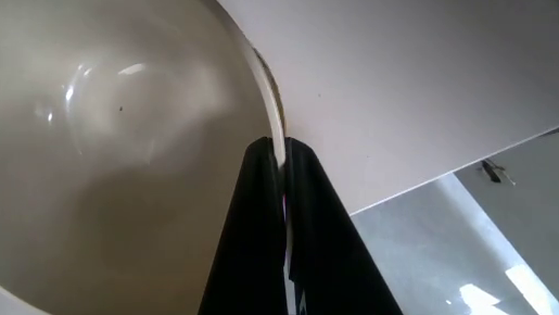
[request] At what distance from the camera does the spot at column 533, row 242 appear, in centimetres? Round it.
[reply] 42 cm.
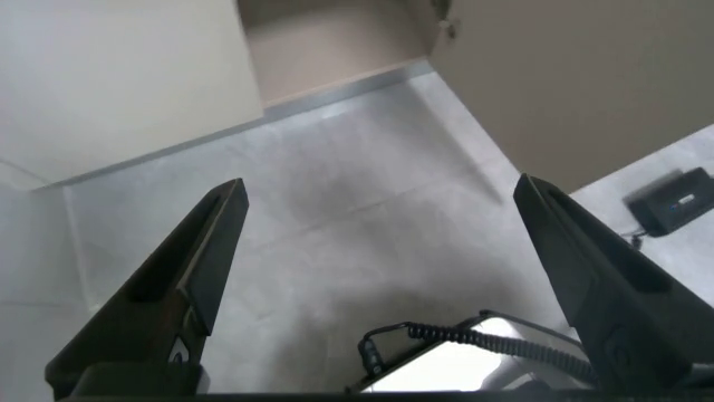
[request] At what distance from the camera does the spot at column 364, row 107 appear, in centimetres? Round it.
[reply] 82 cm.
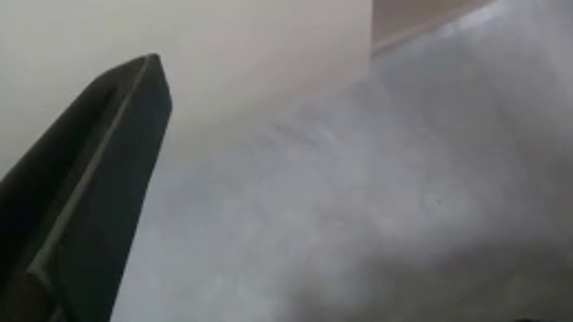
[request] At what distance from the camera does the spot at column 252, row 120 appear, in centimetres? Round it.
[reply] 71 cm.
